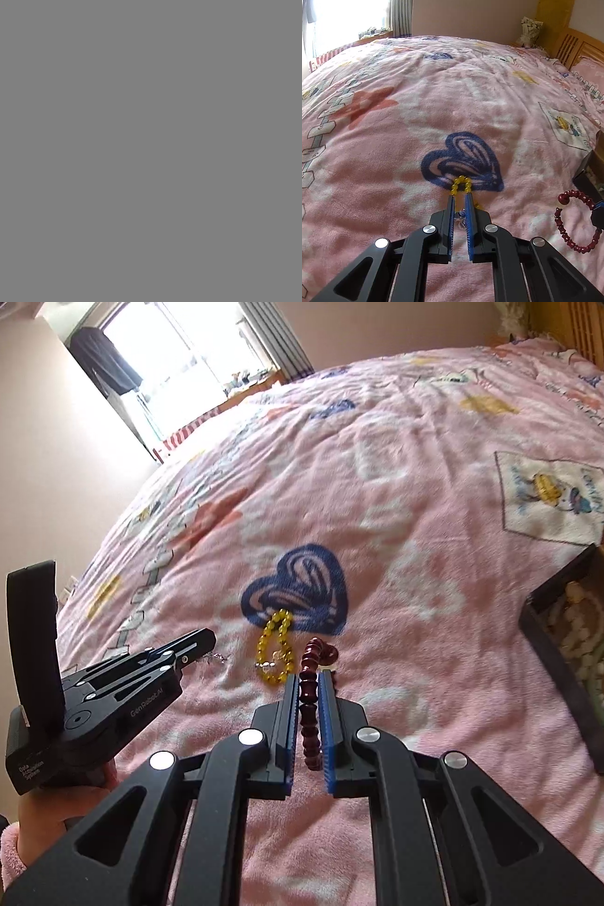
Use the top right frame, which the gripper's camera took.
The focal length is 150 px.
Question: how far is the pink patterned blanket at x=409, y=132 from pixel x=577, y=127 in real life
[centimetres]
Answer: 46.9 cm.

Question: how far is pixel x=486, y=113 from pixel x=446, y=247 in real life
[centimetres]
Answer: 27.7 cm.

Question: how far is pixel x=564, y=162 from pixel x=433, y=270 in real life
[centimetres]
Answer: 29.4 cm.

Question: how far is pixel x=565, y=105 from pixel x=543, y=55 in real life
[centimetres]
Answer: 105.7 cm.

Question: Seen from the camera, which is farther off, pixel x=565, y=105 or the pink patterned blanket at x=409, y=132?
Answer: Pixel x=565, y=105.

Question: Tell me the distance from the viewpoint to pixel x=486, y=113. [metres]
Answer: 0.304 m.

